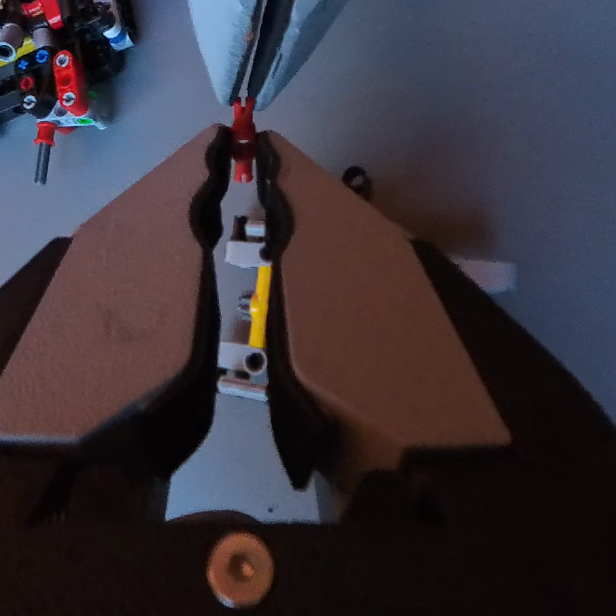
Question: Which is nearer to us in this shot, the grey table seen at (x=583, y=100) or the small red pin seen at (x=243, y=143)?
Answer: The small red pin

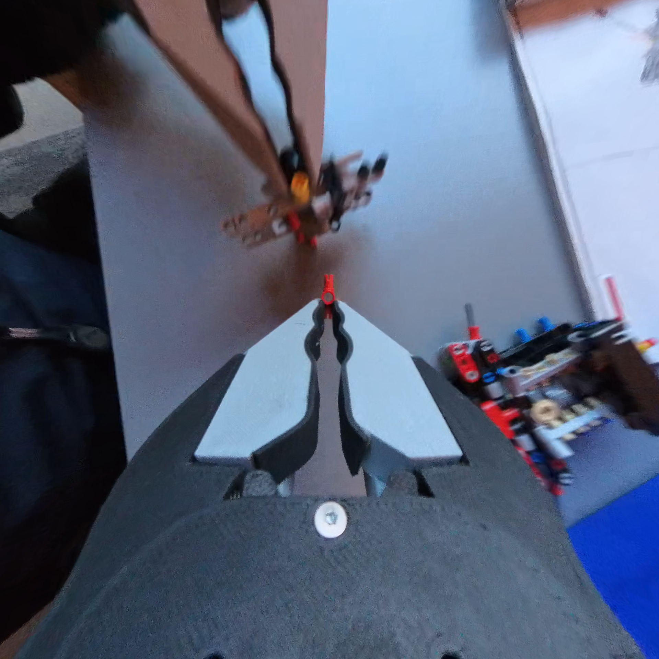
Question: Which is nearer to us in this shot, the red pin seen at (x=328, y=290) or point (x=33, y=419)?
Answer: The red pin seen at (x=328, y=290)

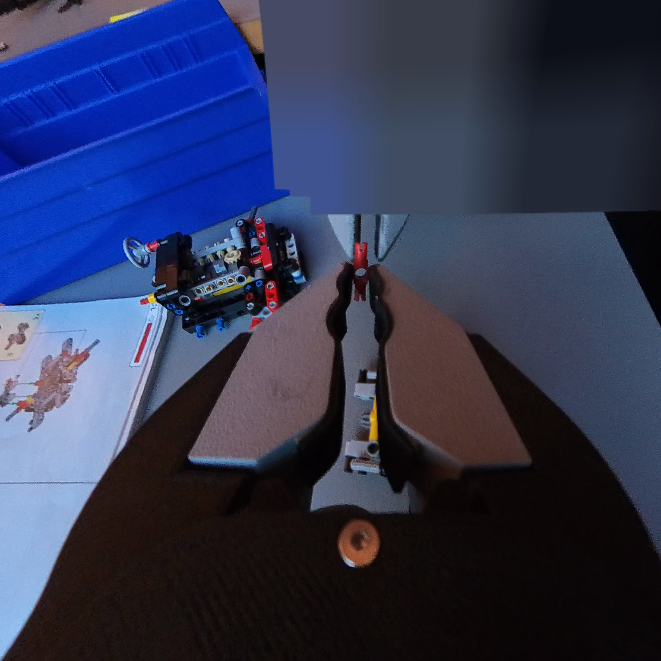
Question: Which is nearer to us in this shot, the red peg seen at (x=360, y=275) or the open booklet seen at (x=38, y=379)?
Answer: The red peg

